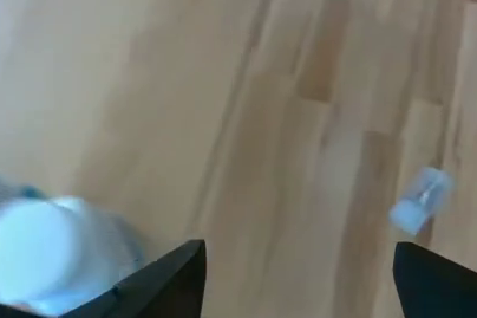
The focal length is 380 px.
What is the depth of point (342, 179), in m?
0.398
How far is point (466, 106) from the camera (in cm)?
42.0
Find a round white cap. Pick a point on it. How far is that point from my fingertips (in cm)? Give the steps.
Where the fingertips would meet: pixel (308, 260), depth ≈ 11.0 cm
Round white cap: pixel (30, 244), depth ≈ 14.3 cm
Ahead = object depth - fingertip depth = 14.3 - 11.0 = 3.3 cm
Right of the fingertips ≈ -10.2 cm
Down from the fingertips ≈ 0.0 cm
Straight-line distance = √(ahead² + right² + down²) = √(3.3² + (-10.2)² + 0.0²) = 10.7 cm
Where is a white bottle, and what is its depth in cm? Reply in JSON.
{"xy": [56, 250], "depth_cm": 14.3}
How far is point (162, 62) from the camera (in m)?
0.261
